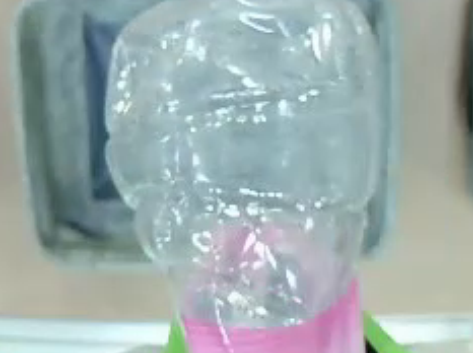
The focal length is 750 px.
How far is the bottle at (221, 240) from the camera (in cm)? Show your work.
Real size ≈ 3.4 cm
Edges: (141, 240), (360, 240)
Apparent size = 360 − 141 = 219 px
Depth = focal length × real size / apparent size = 750 × 3.4 / 219 = 11.6 cm
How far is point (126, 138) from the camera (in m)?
0.115
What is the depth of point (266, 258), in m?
0.106
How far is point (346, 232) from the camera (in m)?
0.111
